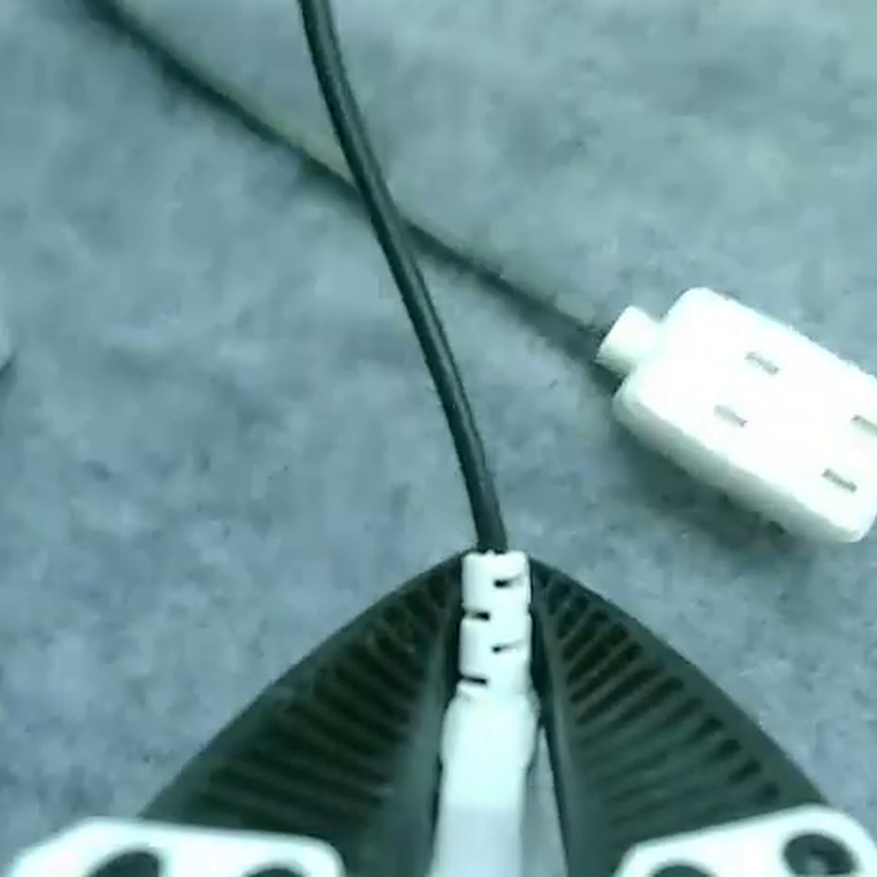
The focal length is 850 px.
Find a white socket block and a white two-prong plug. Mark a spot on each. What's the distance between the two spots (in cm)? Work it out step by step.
White socket block: pixel (765, 411), depth ≈ 15.0 cm
White two-prong plug: pixel (491, 638), depth ≈ 11.2 cm
Gap across the image ≈ 5.4 cm
Depth gap = 15.0 - 11.2 = 3.8 cm
Total distance = √(gap across the image² + depth gap²) = √(5.4² + 3.8²) = 6.6 cm
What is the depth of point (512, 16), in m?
0.175
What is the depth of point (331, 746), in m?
0.088
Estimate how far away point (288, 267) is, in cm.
16.0
